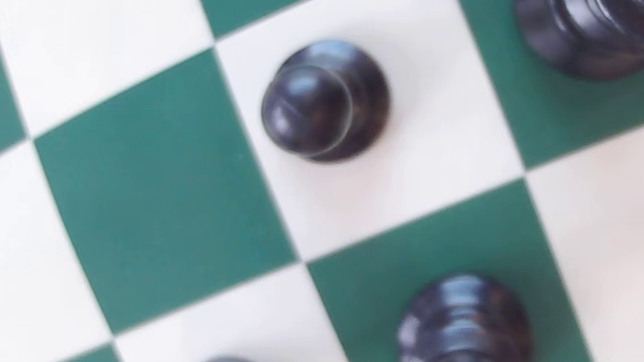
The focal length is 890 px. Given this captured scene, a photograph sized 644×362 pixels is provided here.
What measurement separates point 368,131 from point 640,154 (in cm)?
4.2

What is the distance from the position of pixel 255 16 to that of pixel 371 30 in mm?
19

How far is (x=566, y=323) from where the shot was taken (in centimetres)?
13.5

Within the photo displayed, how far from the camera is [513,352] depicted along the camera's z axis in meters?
0.120

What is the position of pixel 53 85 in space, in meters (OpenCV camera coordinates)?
(-0.047, -0.017, 0.143)

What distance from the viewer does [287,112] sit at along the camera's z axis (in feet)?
0.369

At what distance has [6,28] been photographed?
0.143 metres

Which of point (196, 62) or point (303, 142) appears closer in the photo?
point (303, 142)

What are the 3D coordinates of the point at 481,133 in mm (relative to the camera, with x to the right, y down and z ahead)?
(24, -7, 133)

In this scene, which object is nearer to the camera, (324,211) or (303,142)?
(303,142)

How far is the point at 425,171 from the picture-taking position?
0.444 feet

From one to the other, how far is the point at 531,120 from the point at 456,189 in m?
0.016

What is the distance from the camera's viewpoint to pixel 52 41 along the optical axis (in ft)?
0.465

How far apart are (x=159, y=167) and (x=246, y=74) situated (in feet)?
0.069

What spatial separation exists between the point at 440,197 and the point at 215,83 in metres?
0.040

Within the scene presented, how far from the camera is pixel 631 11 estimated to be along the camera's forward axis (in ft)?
0.266

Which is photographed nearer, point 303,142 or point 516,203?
point 303,142

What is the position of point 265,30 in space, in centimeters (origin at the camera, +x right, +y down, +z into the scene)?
(-0.9, -2.4, 13.6)

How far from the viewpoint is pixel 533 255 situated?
13.4cm

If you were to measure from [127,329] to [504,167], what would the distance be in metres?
0.069

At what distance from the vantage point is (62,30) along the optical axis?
14.1 cm
